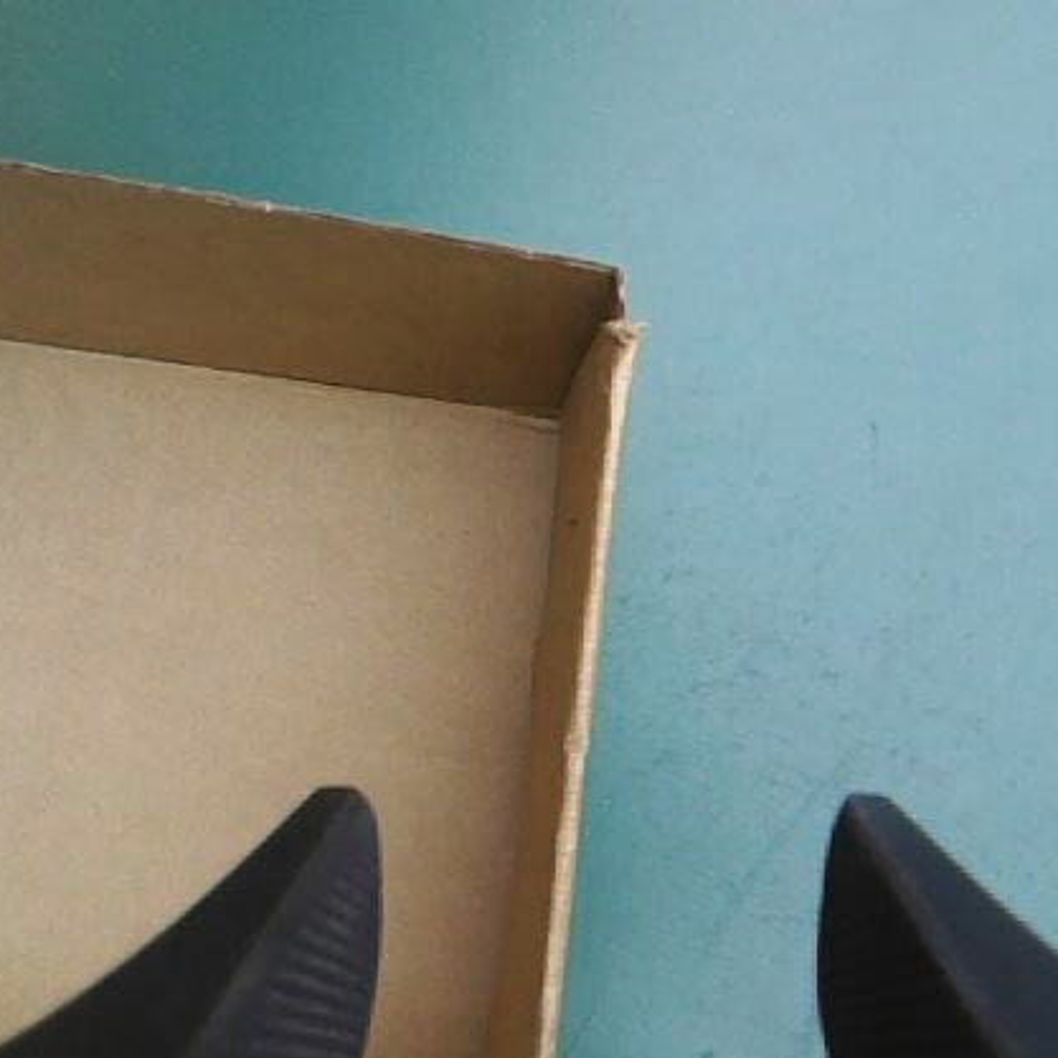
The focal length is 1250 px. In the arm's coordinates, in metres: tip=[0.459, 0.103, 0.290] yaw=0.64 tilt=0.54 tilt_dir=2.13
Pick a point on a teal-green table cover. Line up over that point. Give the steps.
Teal-green table cover: pixel (1046, 381)
Spot straight below the gripper: (544, 813)
Gap right in the image ≈ 0.133 m
Gap up in the image ≈ 0.118 m
Image right, in the arm's axes = (cos(yaw), sin(yaw)) = (cos(0.64), sin(0.64)) = (0.802, 0.597)
Image up, in the arm's axes = (-sin(yaw), cos(yaw)) = (-0.597, 0.802)
Move = gap right × image right + gap up × image up = 0.133 × (0.802, 0.597) + 0.118 × (-0.597, 0.802) = (0.036, 0.174) m
Goal = tip + move = (0.459, 0.103) + (0.036, 0.174) = (0.495, 0.277) m
Length of the move = √(0.036² + 0.174²) = 0.178 m
Already lined up (within 0.02 m)? 0.178 ≥ 0.02, so no
